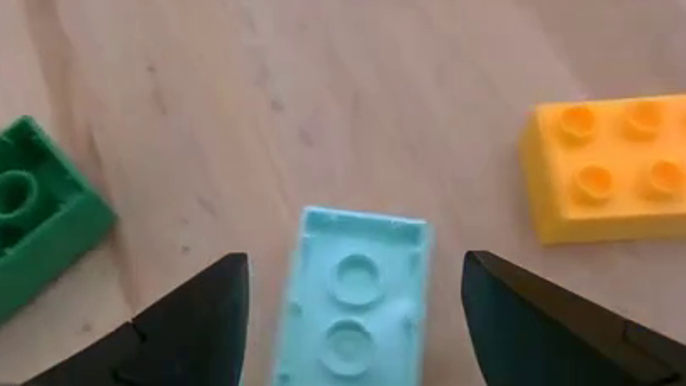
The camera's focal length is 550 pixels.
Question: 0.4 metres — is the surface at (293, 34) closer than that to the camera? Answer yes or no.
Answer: Yes

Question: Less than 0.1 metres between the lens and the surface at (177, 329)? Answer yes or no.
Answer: Yes

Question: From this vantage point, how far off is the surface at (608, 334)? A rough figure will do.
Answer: Around 0.07 metres

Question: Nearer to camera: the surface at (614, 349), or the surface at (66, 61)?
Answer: The surface at (614, 349)

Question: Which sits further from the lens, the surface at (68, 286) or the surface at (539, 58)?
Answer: The surface at (539, 58)

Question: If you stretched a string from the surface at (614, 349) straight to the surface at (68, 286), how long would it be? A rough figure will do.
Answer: Around 0.13 metres

